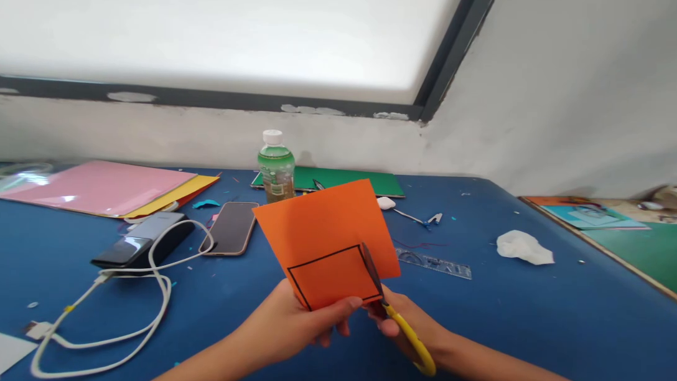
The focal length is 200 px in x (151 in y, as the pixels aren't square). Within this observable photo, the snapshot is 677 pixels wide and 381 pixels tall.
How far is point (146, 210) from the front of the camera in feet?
1.23

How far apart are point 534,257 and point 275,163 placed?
1.824ft

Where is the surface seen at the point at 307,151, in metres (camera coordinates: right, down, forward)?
(-0.095, -0.155, 0.616)

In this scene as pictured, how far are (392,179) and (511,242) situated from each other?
34.1cm

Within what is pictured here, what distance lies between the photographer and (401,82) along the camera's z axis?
20.65 inches

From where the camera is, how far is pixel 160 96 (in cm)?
45.8

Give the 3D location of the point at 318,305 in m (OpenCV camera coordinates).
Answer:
(-0.018, 0.139, 0.165)

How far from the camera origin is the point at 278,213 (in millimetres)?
159

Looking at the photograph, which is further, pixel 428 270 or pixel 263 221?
pixel 428 270

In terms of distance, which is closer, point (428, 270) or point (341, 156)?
point (428, 270)

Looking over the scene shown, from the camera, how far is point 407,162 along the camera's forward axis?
66.9 centimetres

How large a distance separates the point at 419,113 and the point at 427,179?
0.842ft

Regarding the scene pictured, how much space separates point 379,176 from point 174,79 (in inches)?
22.74

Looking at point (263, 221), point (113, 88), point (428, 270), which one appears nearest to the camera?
point (263, 221)

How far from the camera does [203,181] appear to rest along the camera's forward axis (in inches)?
19.68

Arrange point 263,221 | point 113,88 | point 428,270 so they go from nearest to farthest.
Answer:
1. point 263,221
2. point 428,270
3. point 113,88

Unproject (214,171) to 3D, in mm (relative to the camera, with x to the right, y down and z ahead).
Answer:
(-360, -71, 562)

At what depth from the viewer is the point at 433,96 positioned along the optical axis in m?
0.53

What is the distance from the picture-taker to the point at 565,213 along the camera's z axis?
2.748ft

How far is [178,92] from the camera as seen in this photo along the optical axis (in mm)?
460

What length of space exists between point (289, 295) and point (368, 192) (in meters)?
0.14

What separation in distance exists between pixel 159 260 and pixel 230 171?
1.191 feet
